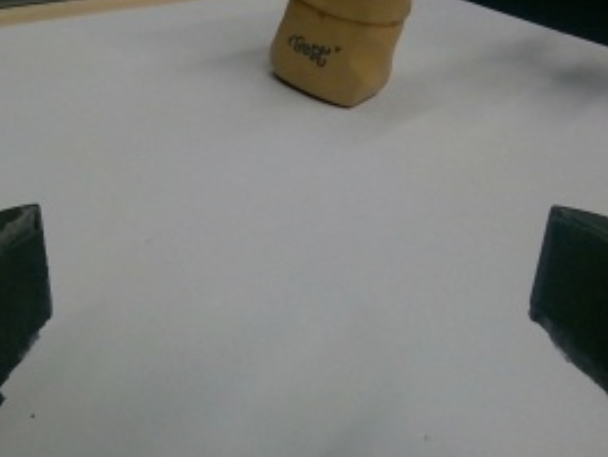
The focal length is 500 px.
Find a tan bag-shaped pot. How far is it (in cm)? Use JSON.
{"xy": [340, 24], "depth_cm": 30.4}
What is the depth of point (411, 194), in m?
0.262
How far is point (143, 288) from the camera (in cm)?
18.4
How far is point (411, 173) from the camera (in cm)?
28.0
